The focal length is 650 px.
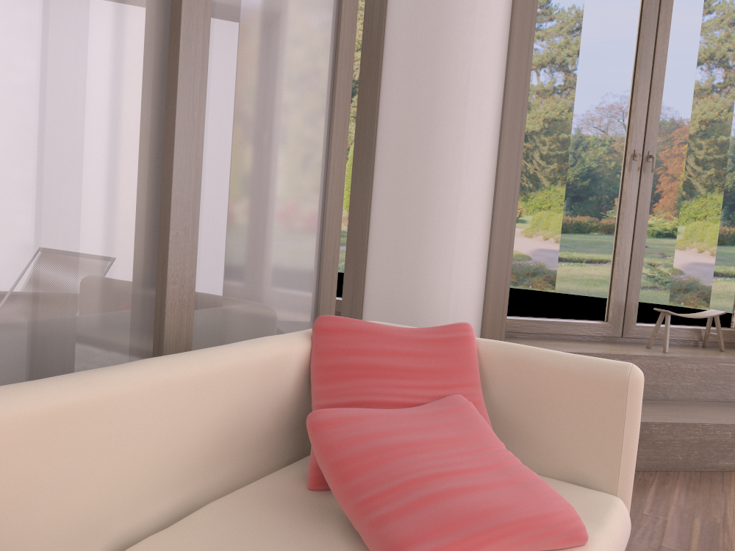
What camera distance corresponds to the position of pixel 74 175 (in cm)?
142

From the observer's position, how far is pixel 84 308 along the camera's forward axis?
1.48 m

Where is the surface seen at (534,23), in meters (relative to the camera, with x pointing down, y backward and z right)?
(-1.22, -3.16, 0.81)

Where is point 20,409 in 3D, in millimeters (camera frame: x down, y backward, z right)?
(215, -1041, -554)

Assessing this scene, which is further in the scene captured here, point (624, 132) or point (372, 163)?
point (624, 132)

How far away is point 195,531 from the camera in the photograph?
128cm

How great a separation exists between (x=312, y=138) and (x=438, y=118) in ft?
4.30

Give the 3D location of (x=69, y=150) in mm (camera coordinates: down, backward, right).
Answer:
(-269, -1402, -641)

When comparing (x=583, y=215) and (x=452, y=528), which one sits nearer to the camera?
(x=452, y=528)

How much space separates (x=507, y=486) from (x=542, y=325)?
2482mm

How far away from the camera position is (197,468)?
1411 mm

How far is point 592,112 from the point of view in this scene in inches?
145

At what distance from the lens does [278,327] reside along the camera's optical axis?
2053 mm

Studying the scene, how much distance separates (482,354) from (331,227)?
0.70 metres

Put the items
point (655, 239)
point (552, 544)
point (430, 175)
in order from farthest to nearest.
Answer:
point (655, 239) > point (430, 175) > point (552, 544)

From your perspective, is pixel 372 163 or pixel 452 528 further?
pixel 372 163

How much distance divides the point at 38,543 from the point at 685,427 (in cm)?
290

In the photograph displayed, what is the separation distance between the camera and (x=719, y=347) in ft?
13.0

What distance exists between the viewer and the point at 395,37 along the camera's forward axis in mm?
3345

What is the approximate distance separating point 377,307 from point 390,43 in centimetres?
137

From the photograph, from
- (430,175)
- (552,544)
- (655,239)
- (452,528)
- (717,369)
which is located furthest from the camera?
(655,239)

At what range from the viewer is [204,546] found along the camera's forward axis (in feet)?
4.03

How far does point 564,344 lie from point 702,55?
1.87m
